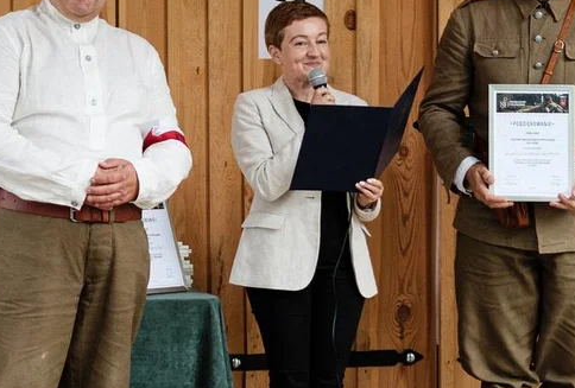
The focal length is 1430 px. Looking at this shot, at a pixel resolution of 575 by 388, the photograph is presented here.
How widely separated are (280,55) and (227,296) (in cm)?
92

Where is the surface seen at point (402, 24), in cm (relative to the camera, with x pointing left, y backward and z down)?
(-36, -451, -54)

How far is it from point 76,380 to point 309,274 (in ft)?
2.18

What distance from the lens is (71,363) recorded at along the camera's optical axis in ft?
11.6

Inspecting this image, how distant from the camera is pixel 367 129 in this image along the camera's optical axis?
11.7 feet

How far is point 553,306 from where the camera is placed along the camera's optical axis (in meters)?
3.84

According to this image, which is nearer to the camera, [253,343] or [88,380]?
[88,380]

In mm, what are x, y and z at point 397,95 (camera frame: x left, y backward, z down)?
(-347, -4513, -312)

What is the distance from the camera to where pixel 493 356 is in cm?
392

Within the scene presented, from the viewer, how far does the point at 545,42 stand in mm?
3852

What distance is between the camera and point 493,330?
3.89 metres

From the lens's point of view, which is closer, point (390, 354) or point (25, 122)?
point (25, 122)

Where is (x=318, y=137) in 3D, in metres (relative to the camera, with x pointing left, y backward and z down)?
(-0.08, -3.56, -0.14)

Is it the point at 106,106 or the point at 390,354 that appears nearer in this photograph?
the point at 106,106

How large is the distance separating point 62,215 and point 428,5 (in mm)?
1632

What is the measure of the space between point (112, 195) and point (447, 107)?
3.52ft

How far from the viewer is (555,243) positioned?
12.4ft

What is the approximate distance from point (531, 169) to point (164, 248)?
106cm

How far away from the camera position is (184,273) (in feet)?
13.3

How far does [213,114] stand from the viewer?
14.4 ft

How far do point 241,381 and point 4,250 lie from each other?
1.29 m
